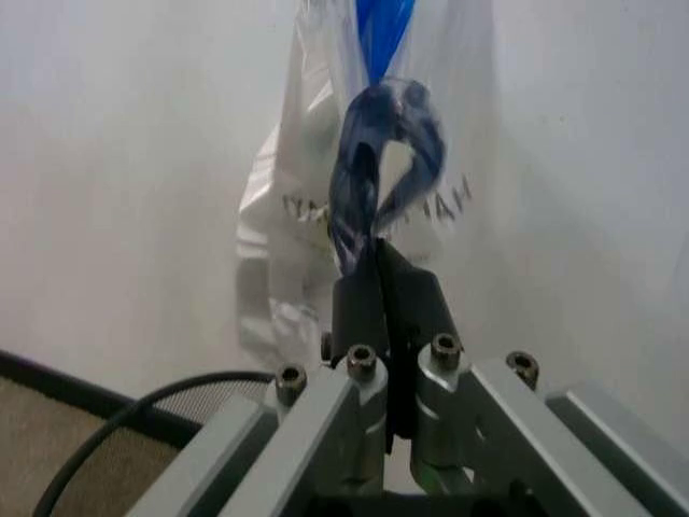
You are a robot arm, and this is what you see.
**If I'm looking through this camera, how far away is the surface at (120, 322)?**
631 millimeters

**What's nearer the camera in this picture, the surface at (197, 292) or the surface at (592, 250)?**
The surface at (592, 250)

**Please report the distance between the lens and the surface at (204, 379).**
587 millimeters

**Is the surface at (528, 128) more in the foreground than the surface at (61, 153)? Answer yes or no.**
Yes

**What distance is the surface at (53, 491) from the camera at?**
555 millimeters

